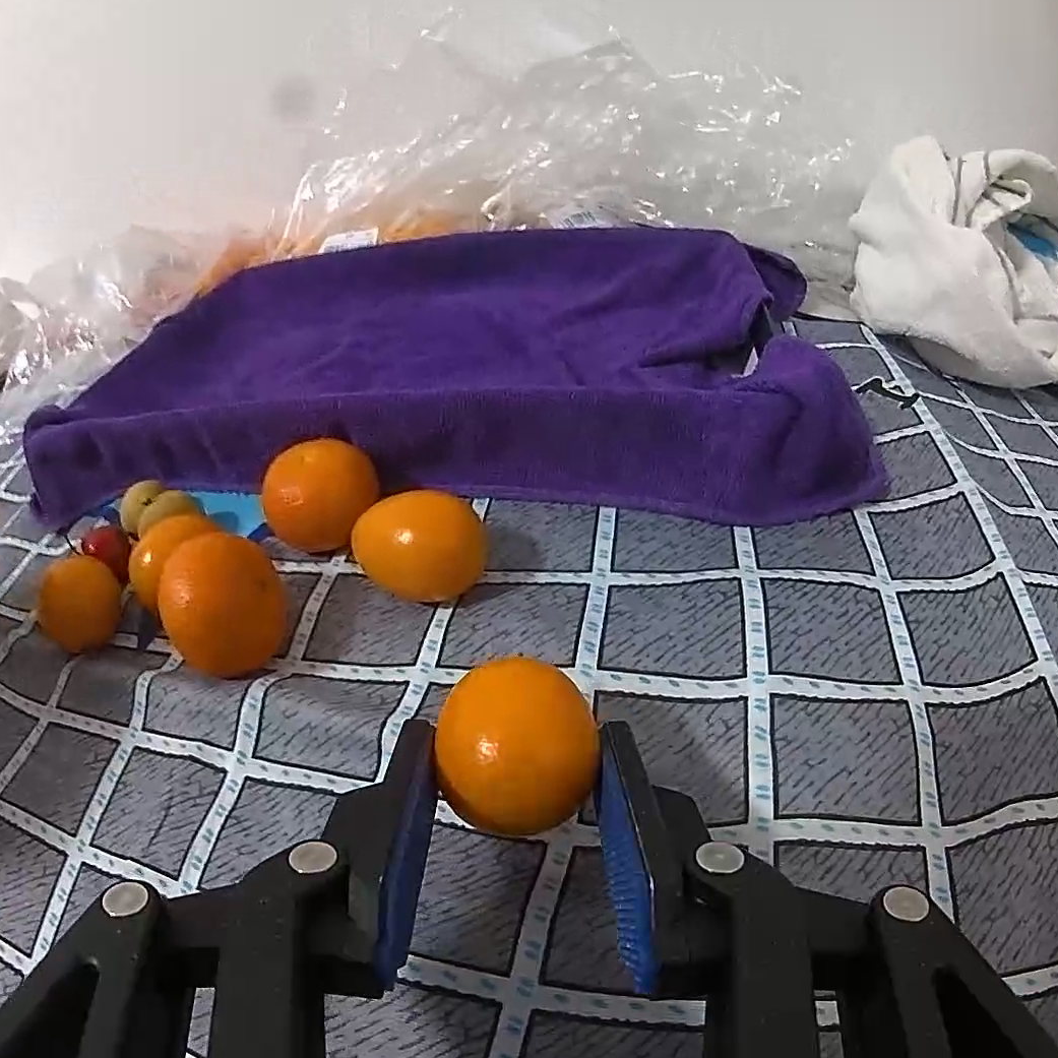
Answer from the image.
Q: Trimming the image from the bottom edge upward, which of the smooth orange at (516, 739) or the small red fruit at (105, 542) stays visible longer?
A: the small red fruit
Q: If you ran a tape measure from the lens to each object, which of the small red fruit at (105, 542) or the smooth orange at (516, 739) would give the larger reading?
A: the small red fruit
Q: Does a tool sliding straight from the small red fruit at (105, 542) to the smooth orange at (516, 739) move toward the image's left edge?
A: no
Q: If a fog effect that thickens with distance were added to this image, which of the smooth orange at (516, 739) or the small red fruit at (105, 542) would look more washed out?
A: the small red fruit
